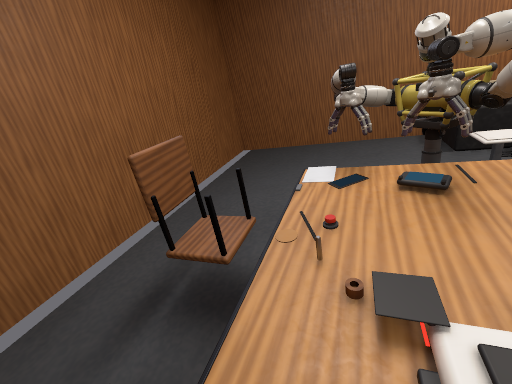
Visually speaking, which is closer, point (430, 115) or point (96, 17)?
point (430, 115)

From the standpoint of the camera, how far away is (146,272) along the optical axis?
222.2 centimetres

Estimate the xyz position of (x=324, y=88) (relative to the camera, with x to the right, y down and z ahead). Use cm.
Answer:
(132.0, -199.5, 466.9)

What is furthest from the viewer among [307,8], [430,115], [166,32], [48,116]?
[307,8]

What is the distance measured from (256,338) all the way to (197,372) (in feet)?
3.11

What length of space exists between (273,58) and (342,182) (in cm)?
417.3

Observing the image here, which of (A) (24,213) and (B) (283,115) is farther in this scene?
(B) (283,115)

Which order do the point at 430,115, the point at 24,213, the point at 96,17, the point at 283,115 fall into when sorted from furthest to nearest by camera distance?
the point at 283,115
the point at 96,17
the point at 24,213
the point at 430,115

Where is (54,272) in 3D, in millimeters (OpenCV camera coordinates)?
(-1806, 722, 2171)

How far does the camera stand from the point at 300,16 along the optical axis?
14.111 ft

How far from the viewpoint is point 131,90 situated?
2.94 metres

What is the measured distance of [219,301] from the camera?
1761mm

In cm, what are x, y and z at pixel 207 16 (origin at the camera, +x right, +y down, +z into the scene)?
(-89.9, -325.4, 449.1)

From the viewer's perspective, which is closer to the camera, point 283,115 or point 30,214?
point 30,214

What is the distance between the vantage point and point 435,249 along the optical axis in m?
0.85

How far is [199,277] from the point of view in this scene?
2.03 meters

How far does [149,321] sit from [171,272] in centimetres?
48.9

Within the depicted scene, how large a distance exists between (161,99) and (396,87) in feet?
9.53

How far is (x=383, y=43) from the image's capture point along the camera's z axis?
4072 mm

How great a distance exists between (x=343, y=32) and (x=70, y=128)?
4354 millimetres

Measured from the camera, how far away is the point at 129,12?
2.93 m

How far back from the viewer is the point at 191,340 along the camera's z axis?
1.52 metres

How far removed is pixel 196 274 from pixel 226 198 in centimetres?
148.8
